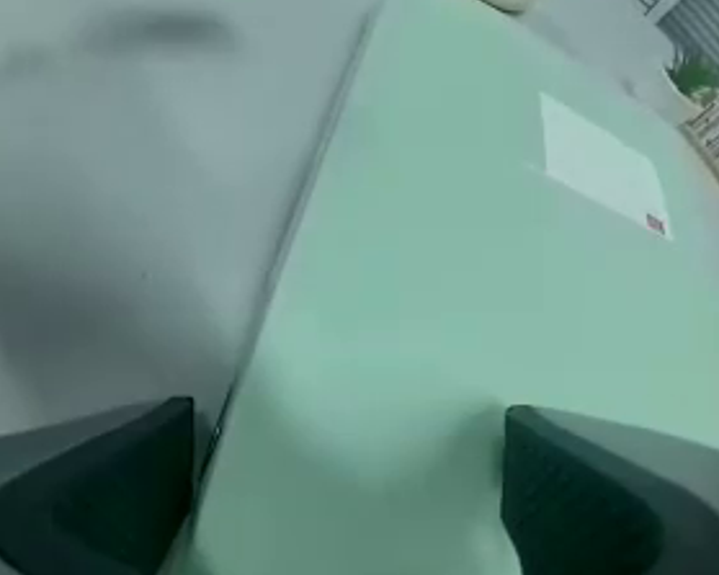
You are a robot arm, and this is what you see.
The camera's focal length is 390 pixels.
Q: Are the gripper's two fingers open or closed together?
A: The fingers are open, with a wide gap between them.
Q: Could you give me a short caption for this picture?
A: A gripper reaches over a large pale green, folder-like item with a white label, lying on a grey surface.
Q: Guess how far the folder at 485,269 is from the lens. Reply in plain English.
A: I'd say 4.7in.
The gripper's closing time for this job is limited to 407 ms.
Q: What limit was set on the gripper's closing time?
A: The closing time is limited to 407 ms.
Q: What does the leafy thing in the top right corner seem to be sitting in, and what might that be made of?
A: It seems to sit in a pale, rounded pot that could be ceramic or plastic, though it's too blurry to be sure.
